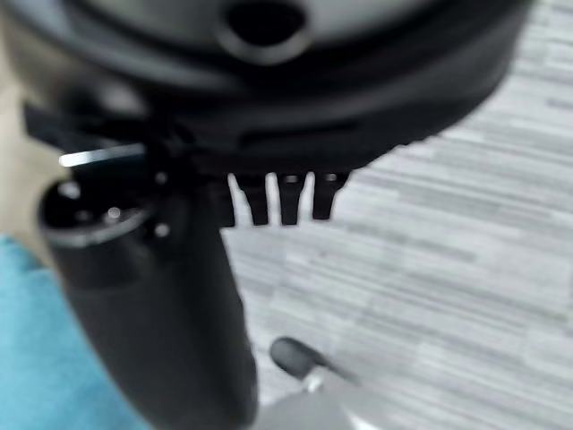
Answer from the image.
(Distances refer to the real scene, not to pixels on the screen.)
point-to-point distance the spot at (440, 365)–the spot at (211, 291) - 0.587 m
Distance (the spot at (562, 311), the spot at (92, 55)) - 0.751 m
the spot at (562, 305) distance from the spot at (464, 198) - 0.268 m
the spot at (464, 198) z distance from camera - 0.568 m
